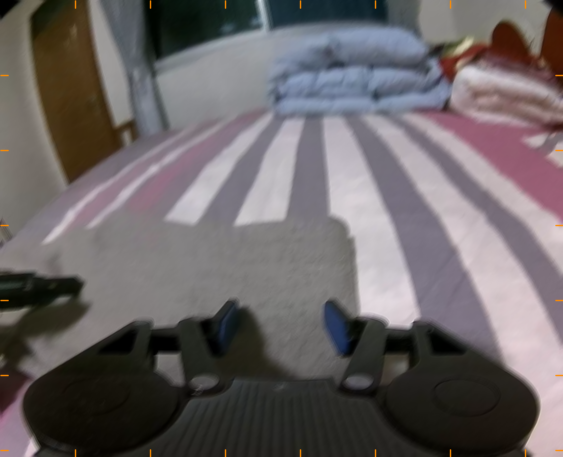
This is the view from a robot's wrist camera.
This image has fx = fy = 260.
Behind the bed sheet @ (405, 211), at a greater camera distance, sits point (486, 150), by 102 mm.
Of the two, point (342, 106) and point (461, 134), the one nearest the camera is point (461, 134).
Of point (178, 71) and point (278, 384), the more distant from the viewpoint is point (178, 71).
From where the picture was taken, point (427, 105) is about 582 mm away.
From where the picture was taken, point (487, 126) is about 462 mm away.
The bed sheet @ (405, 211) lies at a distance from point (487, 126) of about 549 mm.
